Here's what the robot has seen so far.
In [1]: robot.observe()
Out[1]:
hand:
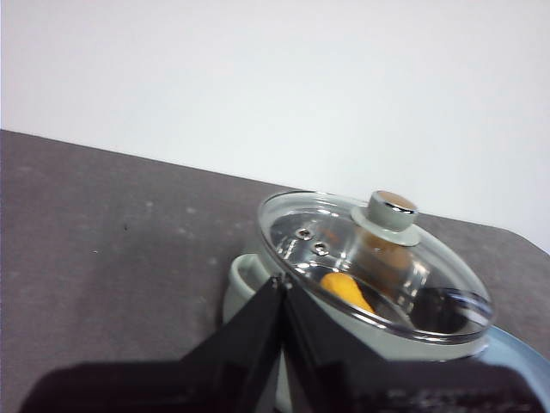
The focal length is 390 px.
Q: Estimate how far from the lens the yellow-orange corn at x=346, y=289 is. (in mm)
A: approx. 395mm
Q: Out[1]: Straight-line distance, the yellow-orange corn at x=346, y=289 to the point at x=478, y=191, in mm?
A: approx. 804mm
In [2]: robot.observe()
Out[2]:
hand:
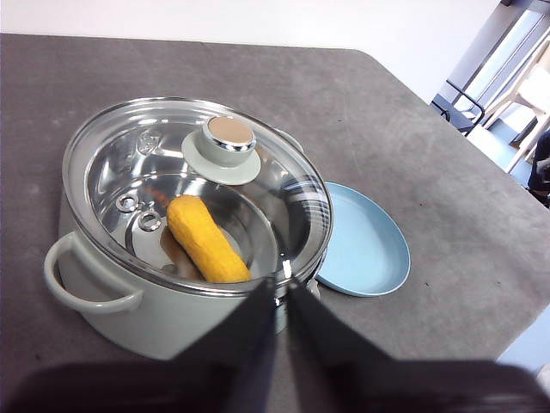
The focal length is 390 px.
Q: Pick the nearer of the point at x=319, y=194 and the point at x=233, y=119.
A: the point at x=233, y=119
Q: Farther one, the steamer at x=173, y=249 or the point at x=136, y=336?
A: the steamer at x=173, y=249
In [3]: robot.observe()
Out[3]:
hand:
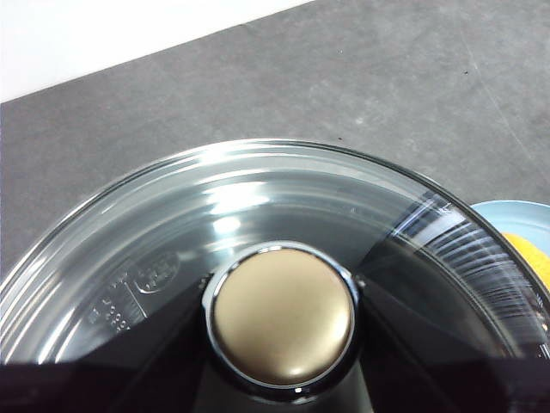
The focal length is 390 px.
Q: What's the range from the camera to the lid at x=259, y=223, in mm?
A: approx. 170mm
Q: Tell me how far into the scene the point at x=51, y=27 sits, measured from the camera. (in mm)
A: approx. 464mm
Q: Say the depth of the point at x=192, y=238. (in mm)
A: approx. 166mm
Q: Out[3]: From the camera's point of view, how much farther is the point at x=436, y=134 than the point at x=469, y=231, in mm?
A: approx. 291mm
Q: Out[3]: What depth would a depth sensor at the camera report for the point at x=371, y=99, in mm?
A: approx. 489mm
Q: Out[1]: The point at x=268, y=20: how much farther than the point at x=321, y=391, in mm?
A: approx. 650mm
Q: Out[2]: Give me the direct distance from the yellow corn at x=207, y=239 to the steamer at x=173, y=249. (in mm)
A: approx. 53mm
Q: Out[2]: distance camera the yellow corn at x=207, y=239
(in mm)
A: approx. 371mm
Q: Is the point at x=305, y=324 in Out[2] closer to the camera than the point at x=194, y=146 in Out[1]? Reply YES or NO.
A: YES
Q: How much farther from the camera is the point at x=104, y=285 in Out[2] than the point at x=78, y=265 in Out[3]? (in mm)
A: 136mm
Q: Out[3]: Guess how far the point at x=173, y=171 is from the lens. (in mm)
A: approx. 168mm
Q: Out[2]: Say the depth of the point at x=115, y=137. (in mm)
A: approx. 361mm
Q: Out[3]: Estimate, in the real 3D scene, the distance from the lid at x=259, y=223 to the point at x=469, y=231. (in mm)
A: approx. 86mm
